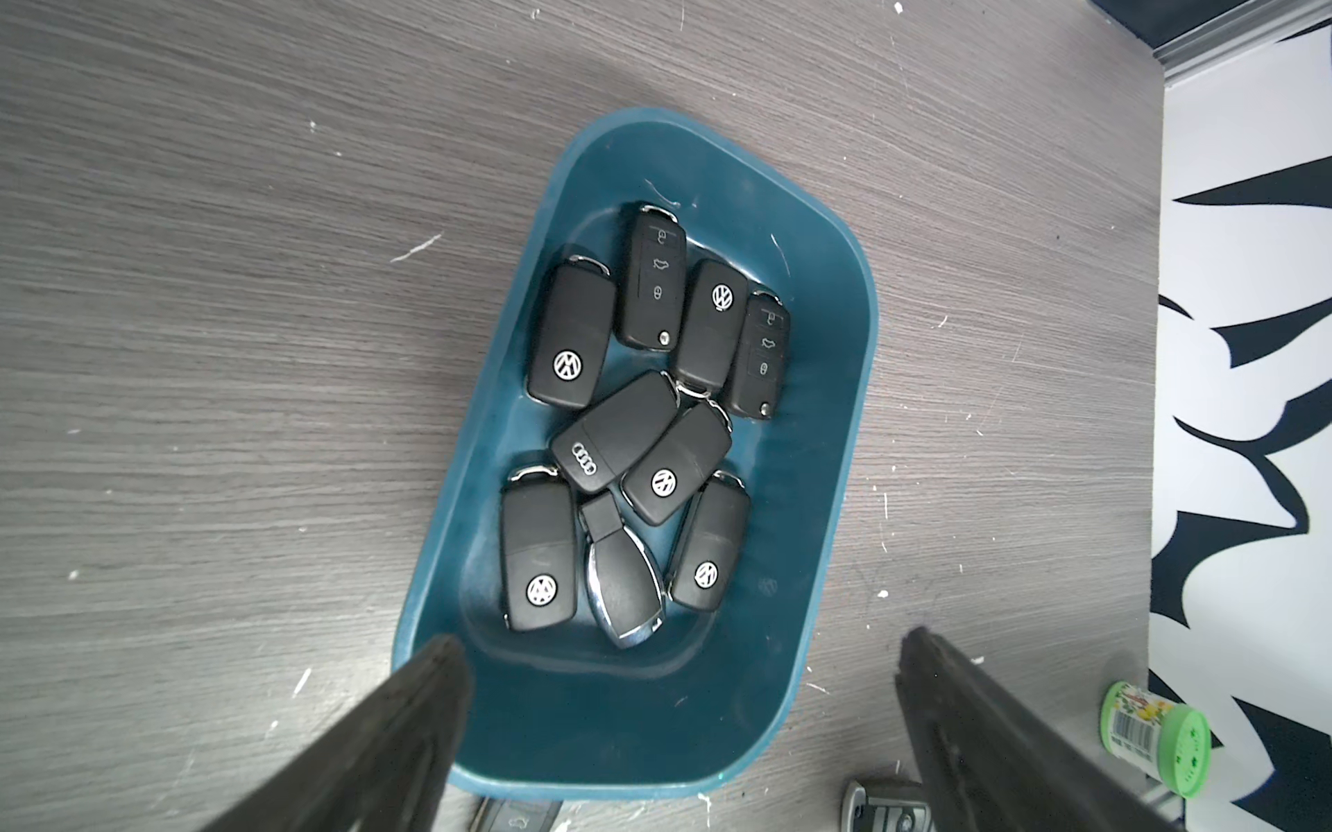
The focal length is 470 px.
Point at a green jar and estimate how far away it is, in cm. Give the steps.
Pixel: (1153, 741)
Edges: (1140, 769), (1173, 702)
Span in the image = sqrt((1173 - 1140)**2 + (769 - 702)**2) = 75 px
Physical span ~ 6.4 cm
Distance = focal length * physical span / span in the image = 470 * 6.4 / 75 = 40.1 cm
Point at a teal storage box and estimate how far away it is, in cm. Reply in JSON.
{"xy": [828, 432], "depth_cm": 23.4}
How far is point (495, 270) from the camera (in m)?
0.221
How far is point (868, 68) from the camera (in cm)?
32.5
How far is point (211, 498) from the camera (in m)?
0.177
